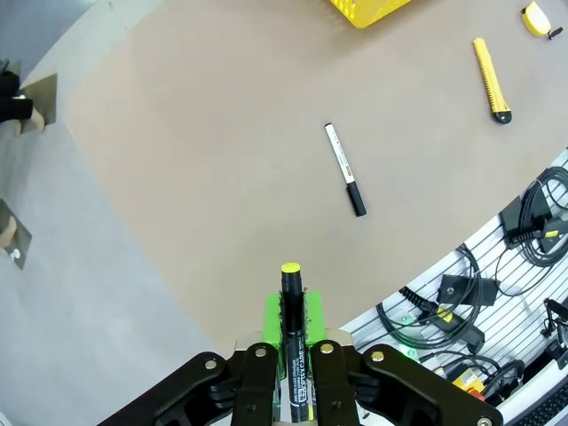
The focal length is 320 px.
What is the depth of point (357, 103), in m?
0.43
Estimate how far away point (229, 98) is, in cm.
44.0
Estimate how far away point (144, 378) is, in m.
1.54
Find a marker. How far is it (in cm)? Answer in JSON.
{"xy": [356, 199], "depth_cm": 43.8}
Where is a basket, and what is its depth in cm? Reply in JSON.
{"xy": [361, 12], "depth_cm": 33.9}
